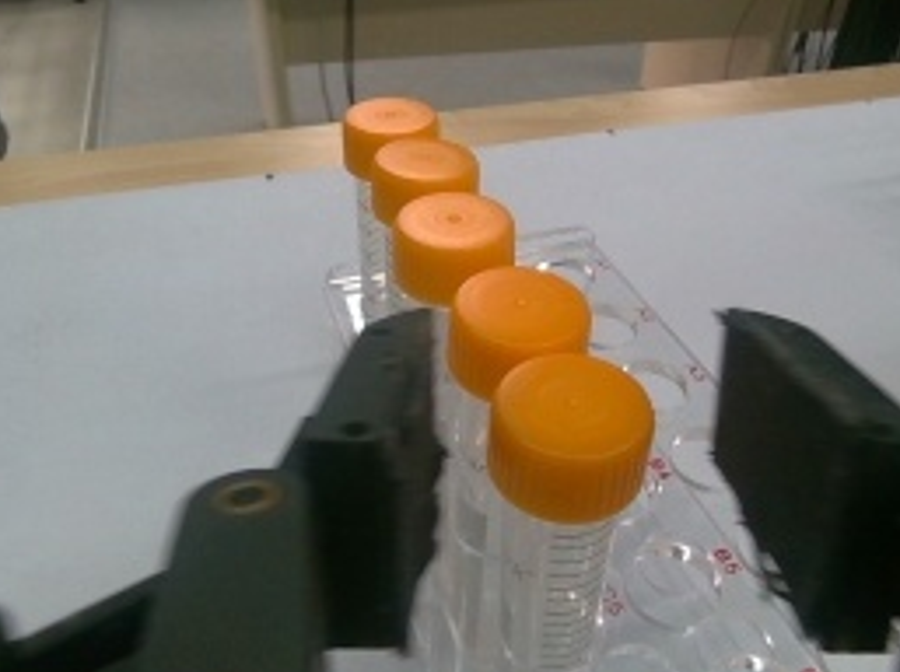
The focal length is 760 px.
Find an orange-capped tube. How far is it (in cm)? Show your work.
Position in the image: (457, 229)
Endpoints: (393, 250), (513, 250)
Apparent size = 513 − 393 = 120 px
Real size ≈ 2.0 cm
Depth = focal length × real size / apparent size = 760 × 2.0 / 120 = 12.7 cm
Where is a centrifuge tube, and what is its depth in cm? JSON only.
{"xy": [569, 404], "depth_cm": 9.5}
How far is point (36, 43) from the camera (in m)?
2.441
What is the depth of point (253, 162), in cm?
44.6
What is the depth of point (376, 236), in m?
0.170
